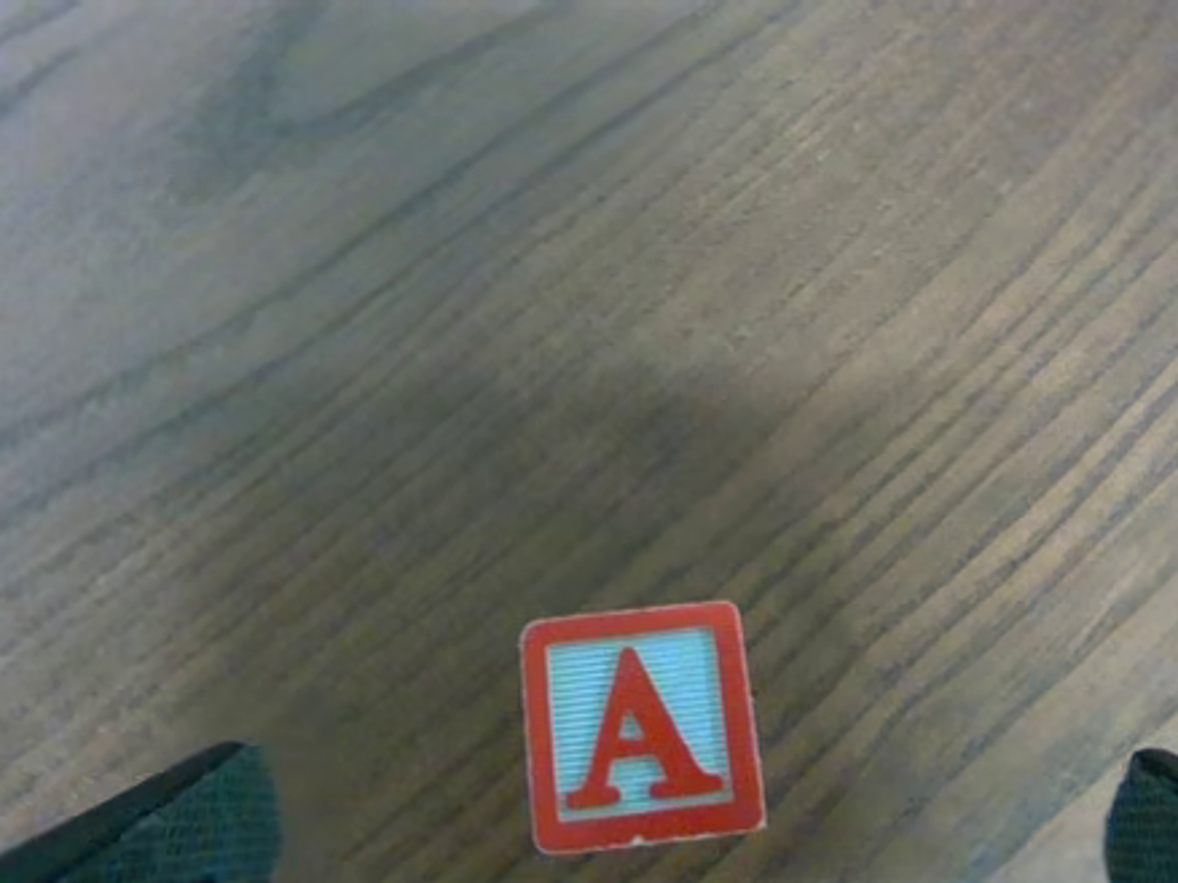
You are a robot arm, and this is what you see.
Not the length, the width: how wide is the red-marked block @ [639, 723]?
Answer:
3.0 centimeters.
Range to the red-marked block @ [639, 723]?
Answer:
11.4 centimeters.
